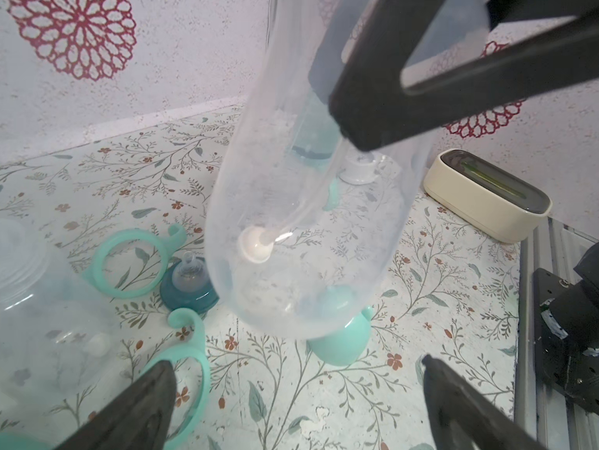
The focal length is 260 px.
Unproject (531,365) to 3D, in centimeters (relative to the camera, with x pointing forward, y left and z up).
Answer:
(30.3, -27.7, -15.7)

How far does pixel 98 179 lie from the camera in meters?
0.406

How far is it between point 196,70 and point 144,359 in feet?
1.937

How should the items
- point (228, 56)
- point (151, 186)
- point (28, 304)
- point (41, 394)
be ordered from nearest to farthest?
point (28, 304), point (41, 394), point (151, 186), point (228, 56)

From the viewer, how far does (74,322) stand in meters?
0.192

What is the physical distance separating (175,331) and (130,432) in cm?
21.9

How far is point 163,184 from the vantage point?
42.2 cm

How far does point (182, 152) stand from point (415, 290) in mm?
453

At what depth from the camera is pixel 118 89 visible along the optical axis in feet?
1.667

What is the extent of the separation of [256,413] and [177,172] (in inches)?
14.30

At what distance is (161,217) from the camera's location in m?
0.373

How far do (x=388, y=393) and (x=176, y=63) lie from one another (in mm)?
676

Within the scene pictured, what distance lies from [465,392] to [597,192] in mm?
672

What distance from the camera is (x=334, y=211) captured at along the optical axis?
93 mm

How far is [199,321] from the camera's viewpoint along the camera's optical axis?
27.2 cm

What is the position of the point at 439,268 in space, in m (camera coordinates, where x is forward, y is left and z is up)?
(0.388, -0.211, -0.062)

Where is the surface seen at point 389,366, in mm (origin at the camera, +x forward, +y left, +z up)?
(277, -96, -142)

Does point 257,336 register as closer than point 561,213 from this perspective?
Yes

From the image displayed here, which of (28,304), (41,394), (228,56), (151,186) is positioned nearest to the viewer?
(28,304)

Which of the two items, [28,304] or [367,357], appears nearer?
[28,304]

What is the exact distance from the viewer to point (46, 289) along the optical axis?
0.158 metres

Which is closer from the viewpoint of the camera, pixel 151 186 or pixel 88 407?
pixel 88 407

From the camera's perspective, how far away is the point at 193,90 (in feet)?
2.061
